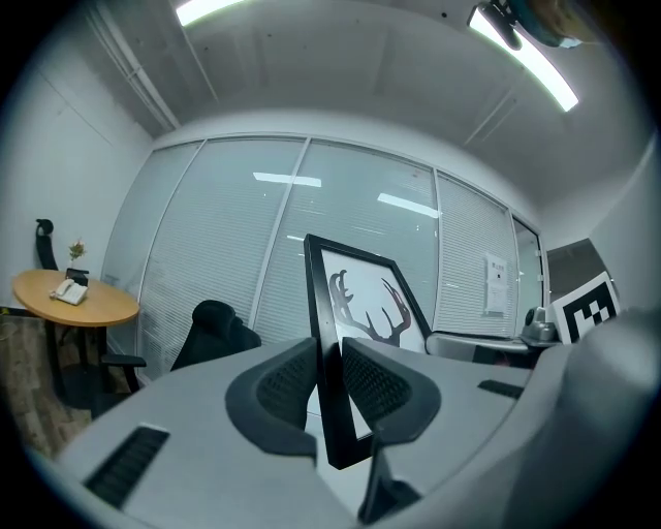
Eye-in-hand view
Relative to the camera, the point at <255, 195> is deeper than the point at <276, 309> by 14.2 cm.
The straight-line distance between the point at <208, 279> and the point at <193, 176> is 99.0 cm.
The point at <367, 291> is at a depth of 15.4 cm.
In this image, the depth of the point at <193, 176> is roughly 103.0 cm.
From the viewpoint of this photo, the point at <381, 150> is 112.5 cm away.
The distance from the camera to the point at <253, 330> comes out to 83.4 cm.
The point at <208, 279> lies at roughly 87.9 cm from the camera.
